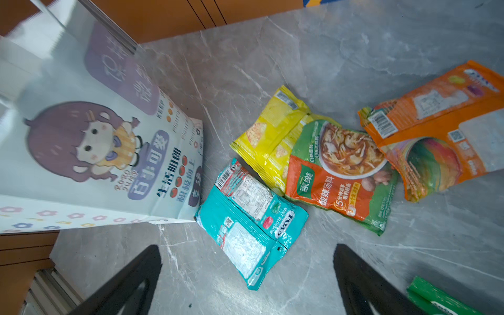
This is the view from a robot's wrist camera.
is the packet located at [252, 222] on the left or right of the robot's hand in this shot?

right

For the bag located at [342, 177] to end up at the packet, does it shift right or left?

left

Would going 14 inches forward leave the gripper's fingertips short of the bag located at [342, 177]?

no

